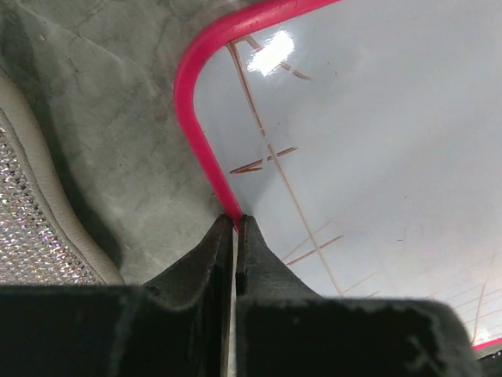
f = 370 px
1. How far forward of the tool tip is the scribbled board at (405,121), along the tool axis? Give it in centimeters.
2.1
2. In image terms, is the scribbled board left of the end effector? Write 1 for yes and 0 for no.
0
